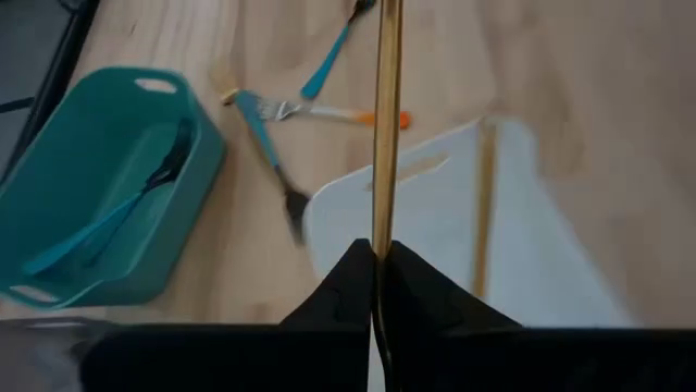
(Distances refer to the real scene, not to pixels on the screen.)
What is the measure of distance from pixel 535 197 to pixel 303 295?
0.192m

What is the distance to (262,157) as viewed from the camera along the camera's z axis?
340mm

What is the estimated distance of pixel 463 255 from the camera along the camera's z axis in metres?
0.257

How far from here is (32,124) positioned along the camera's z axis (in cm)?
43.0

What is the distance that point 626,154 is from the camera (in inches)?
10.20

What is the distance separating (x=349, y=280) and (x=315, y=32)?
0.374 m

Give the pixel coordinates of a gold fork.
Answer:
(383, 120)

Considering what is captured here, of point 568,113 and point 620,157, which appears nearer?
point 620,157

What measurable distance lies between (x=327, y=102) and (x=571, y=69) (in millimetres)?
217

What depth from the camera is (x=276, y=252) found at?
11.73 inches

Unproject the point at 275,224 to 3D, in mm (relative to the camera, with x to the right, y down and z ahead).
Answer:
(-65, 22, 308)

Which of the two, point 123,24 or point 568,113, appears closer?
point 568,113

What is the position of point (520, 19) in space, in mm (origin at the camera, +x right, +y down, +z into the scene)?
(161, -170, 329)

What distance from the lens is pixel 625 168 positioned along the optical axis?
256 mm

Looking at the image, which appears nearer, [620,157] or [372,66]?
[620,157]

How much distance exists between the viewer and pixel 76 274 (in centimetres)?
32.8

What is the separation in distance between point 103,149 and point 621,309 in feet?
1.541

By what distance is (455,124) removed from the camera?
0.303 meters
